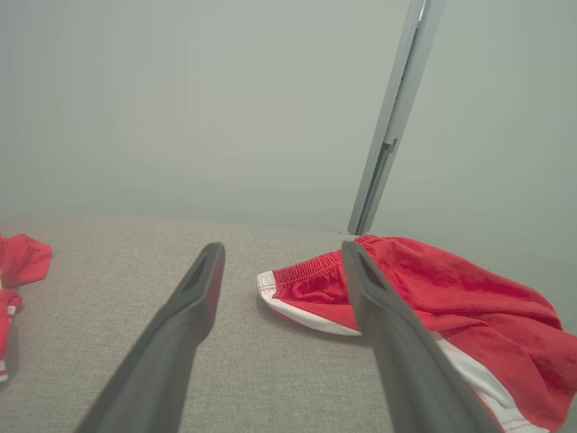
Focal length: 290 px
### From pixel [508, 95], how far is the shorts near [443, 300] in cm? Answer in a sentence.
Taking depth into account, pixel [508, 95] and the shorts near [443, 300] are 67.3 cm apart.

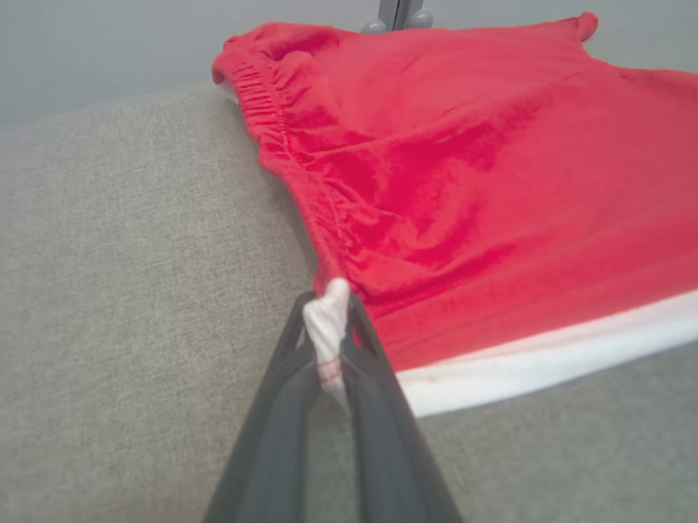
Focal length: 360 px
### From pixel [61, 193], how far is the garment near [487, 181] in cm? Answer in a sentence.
Taking depth into account, pixel [61, 193] and the garment near [487, 181] are 19.3 cm apart.

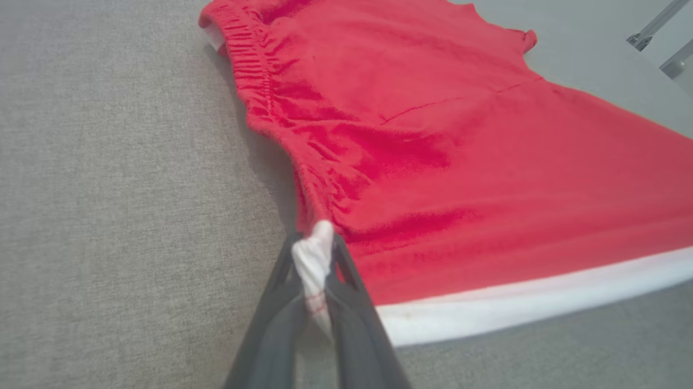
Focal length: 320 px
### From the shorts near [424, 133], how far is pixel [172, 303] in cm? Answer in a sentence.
Taking depth into account, the shorts near [424, 133] and pixel [172, 303] are 14.6 cm apart.

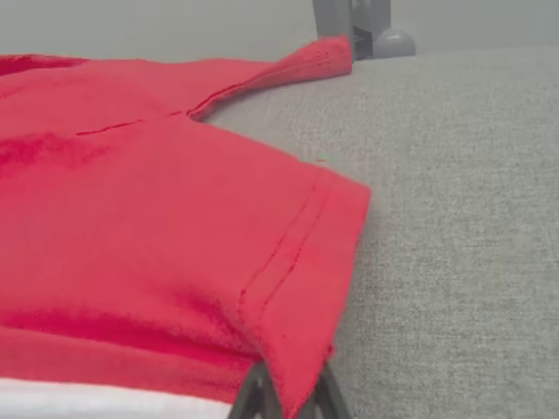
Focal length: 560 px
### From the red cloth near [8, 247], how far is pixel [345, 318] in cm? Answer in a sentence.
Taking depth into account, the red cloth near [8, 247] and pixel [345, 318] are 11.4 cm apart.

